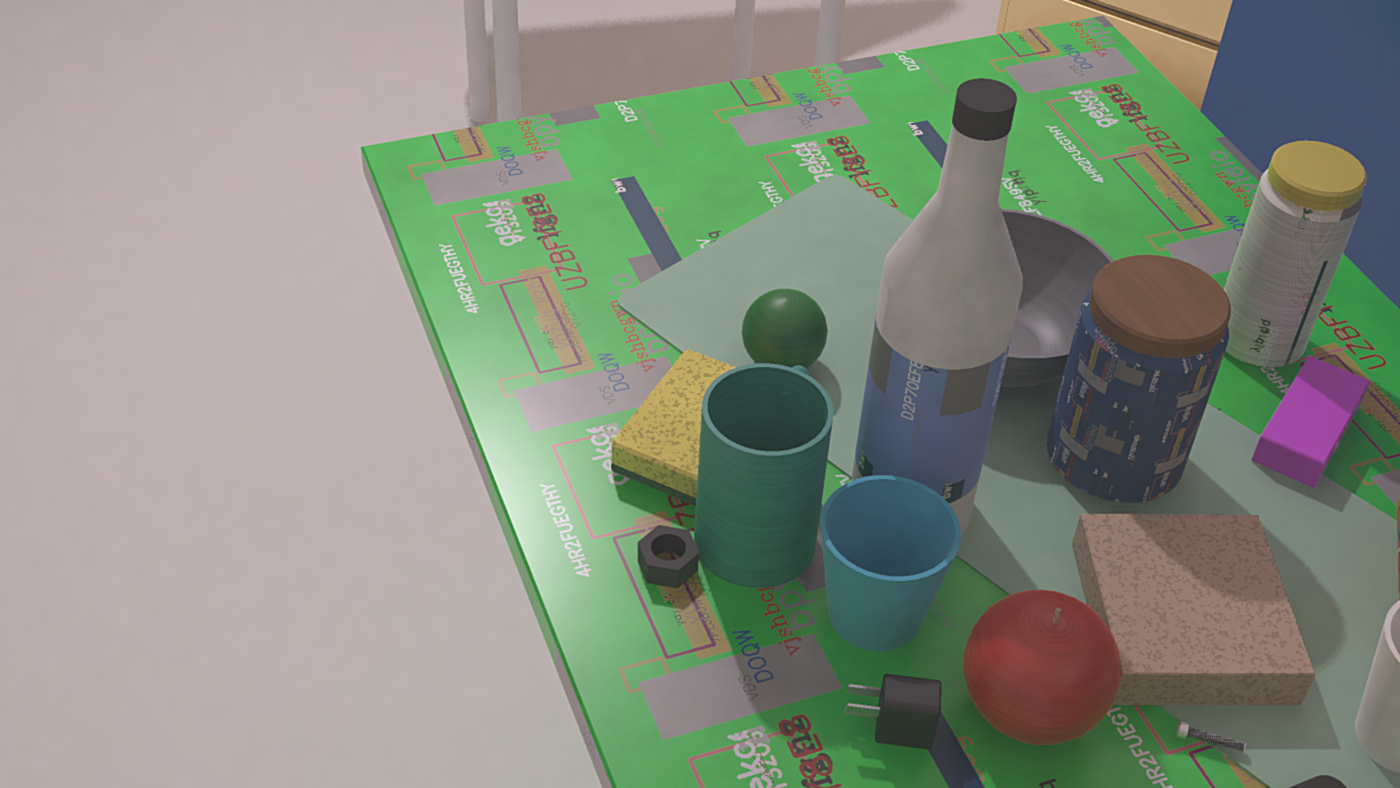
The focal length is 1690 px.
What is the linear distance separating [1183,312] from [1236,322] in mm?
180

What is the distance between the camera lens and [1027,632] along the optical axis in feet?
2.909

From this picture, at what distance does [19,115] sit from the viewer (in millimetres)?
2369

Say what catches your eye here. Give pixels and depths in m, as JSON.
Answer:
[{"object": "bolt", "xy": [1208, 737], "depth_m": 0.924}, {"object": "nut", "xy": [668, 544], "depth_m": 1.010}]

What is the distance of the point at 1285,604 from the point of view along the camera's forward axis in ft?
3.165

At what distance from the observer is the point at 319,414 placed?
6.456 feet

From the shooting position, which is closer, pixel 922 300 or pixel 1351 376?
pixel 922 300

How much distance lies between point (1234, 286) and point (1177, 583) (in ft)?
0.840

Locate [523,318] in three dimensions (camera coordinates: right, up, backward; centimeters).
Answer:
(-12.1, 5.2, -116.2)

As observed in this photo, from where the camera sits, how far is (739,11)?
7.795ft

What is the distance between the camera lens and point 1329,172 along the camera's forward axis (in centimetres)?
106.8

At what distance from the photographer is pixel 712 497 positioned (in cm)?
96.4

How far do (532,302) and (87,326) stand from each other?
42.78 inches

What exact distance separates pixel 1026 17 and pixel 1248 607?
3.929 feet

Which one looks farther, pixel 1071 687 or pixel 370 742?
pixel 370 742

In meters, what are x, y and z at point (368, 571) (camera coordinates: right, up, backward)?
(-0.353, -0.189, -1.801)

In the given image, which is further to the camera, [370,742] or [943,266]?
[370,742]

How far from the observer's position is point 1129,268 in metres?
1.007
